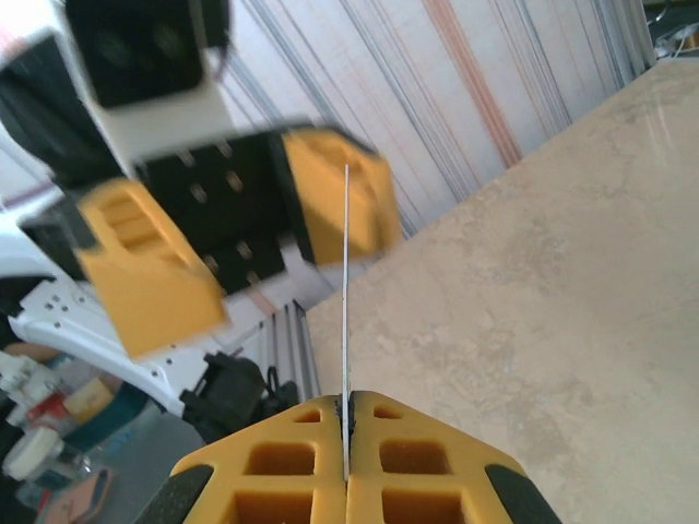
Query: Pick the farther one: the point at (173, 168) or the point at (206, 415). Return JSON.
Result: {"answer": "point at (206, 415)"}
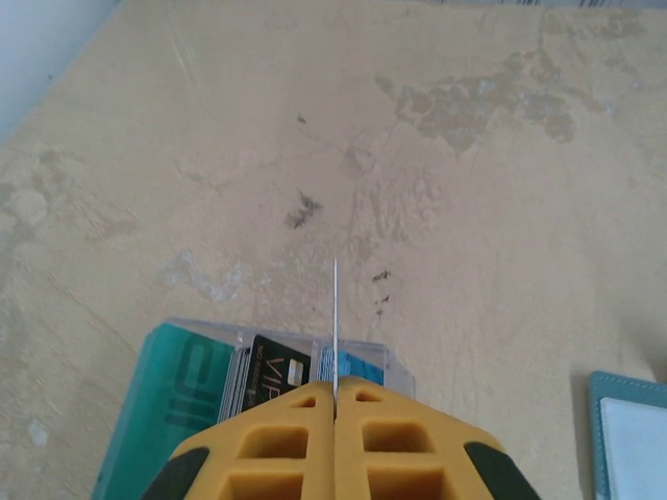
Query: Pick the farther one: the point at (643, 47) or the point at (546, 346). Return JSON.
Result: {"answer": "point at (643, 47)"}
